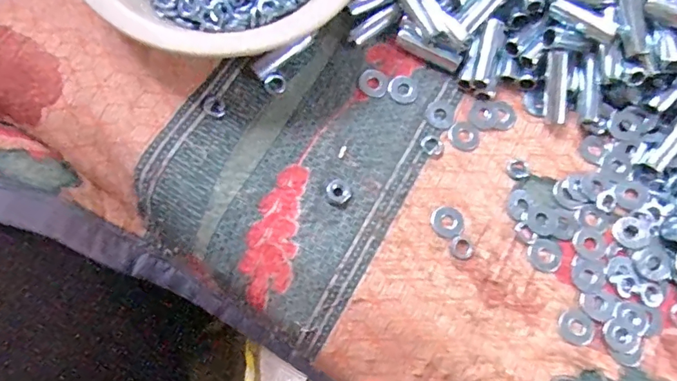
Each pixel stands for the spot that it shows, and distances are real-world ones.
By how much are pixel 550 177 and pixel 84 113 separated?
274mm

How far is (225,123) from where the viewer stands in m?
0.266

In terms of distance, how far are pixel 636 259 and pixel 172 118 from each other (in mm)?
277

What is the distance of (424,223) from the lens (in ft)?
0.854

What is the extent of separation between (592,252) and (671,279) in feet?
0.143

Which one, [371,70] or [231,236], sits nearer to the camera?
[231,236]

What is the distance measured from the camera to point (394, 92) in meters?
0.283

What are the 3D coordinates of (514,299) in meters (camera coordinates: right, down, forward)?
(0.099, 0.061, 0.252)

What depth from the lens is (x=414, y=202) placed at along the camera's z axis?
0.265m

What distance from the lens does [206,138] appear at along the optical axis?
0.260 m

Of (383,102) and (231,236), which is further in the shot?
(383,102)

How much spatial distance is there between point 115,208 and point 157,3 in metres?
0.131

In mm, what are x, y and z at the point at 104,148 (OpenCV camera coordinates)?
(-133, -24, 255)

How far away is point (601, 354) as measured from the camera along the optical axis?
0.805ft

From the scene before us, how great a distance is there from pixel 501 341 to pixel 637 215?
11.2 centimetres

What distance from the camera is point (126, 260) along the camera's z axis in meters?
0.294

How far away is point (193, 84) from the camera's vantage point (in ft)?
0.882

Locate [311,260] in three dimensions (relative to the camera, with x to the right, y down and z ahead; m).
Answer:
(-0.015, 0.039, 0.248)

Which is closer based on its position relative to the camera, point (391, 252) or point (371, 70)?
point (391, 252)

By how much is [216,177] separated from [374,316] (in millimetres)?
117

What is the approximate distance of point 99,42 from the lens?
264mm
